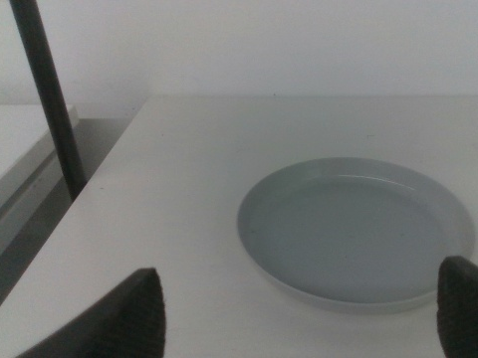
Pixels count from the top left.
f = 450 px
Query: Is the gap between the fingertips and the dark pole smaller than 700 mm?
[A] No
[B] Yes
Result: [B] Yes
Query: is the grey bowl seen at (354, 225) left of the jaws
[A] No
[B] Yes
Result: [A] No
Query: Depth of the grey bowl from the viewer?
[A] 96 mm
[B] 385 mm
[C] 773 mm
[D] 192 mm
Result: [B] 385 mm
